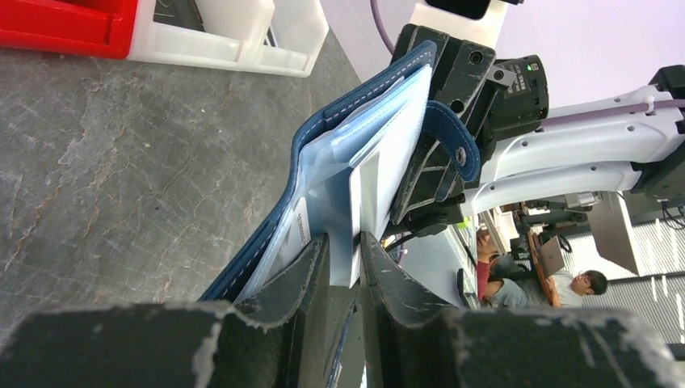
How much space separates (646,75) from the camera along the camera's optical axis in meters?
0.589

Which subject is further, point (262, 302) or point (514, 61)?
point (514, 61)

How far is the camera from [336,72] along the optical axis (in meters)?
0.598

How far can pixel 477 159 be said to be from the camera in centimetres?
15.5

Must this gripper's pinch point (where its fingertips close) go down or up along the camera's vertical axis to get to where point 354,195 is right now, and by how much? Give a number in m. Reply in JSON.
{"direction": "up", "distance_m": 0.019}

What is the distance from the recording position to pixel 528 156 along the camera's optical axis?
0.350 m

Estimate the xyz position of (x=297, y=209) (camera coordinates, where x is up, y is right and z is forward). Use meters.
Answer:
(-0.005, -0.018, 0.126)

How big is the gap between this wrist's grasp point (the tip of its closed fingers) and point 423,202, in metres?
0.093

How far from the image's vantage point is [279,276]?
0.096 metres

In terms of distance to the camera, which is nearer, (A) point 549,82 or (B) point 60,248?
(B) point 60,248

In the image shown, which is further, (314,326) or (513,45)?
(513,45)

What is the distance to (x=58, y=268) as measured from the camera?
0.203m

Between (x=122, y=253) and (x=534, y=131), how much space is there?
369mm

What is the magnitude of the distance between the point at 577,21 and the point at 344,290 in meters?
0.567

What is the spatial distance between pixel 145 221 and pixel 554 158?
37.9cm

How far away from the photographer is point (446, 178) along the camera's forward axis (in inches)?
9.26

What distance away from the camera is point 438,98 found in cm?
20.6

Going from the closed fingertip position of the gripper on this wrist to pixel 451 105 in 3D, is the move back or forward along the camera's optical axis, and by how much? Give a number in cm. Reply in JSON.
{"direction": "forward", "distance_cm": 5.9}

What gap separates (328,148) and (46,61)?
0.751 ft

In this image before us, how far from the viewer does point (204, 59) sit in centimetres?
30.1

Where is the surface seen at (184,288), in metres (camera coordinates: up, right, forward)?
(-0.071, -0.124, 0.264)

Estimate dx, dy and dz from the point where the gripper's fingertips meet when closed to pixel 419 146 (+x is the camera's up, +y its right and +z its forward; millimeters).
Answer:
(44, 40, 37)

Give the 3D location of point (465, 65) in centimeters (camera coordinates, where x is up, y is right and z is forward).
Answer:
(7.7, 7.0, 20.9)

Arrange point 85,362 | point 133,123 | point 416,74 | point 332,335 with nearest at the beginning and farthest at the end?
point 85,362
point 416,74
point 133,123
point 332,335

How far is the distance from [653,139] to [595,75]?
1.165ft

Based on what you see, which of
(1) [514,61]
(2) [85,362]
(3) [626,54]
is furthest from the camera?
(3) [626,54]

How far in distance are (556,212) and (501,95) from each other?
1.233 metres
